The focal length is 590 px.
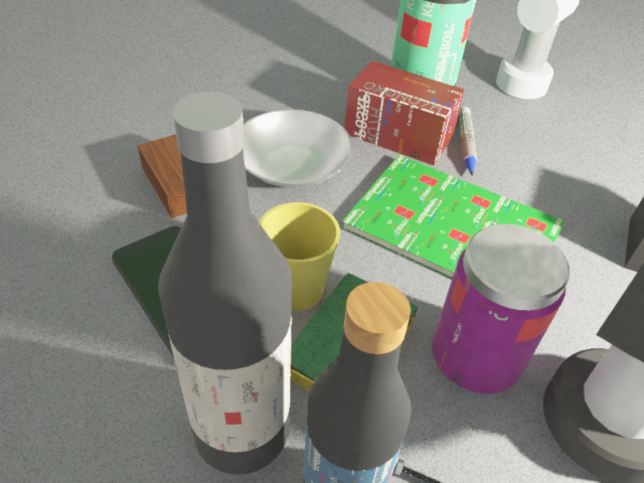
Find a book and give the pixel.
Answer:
(435,214)

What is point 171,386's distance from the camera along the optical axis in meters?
0.50

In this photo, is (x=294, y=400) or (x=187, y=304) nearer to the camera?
(x=187, y=304)

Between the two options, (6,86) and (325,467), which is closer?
(325,467)

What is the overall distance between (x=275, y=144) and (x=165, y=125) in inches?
5.70

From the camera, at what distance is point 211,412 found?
38.3cm

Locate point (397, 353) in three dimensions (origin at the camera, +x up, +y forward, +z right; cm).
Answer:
(-5.5, 29.3, 3.7)

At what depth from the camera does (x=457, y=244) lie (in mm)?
616

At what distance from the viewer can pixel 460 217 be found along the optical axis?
0.64m

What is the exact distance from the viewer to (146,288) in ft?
1.84

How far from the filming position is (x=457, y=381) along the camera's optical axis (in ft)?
1.66

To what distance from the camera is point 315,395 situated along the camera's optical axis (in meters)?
0.34

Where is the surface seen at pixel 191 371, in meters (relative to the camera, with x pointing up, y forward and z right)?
(-0.078, 0.355, -0.078)

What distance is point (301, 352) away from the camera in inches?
19.60

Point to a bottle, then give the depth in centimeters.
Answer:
(226, 297), 30.9 centimeters

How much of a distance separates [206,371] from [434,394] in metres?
0.23

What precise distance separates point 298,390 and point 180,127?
30.8cm

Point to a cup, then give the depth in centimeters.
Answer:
(304, 242), 56.8 centimeters

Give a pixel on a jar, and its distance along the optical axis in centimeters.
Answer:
[499, 307], 42.8 centimeters

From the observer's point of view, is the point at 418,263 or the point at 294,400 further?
the point at 418,263

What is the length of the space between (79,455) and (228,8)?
75.4 cm
